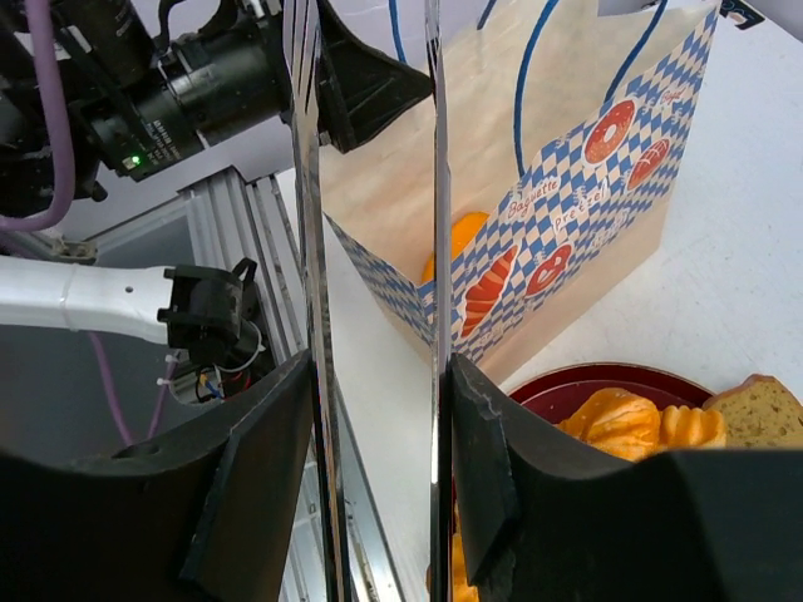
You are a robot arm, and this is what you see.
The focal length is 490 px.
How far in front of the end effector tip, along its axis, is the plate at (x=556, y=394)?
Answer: Estimated 16.2 cm.
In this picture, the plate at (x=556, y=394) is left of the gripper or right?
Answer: Pretty sure it's right.
